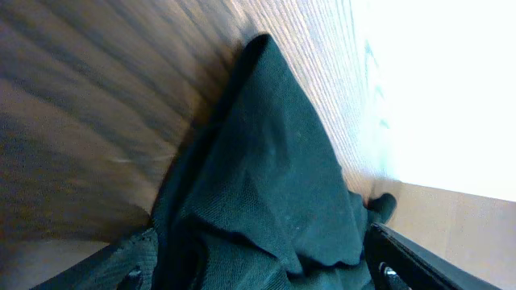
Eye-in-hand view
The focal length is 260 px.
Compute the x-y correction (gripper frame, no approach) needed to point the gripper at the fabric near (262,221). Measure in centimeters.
0.2 cm to the right; 2.1 cm down
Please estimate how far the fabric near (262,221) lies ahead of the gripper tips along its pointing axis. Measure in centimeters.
3.1 cm
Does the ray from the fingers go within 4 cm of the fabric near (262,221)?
Yes
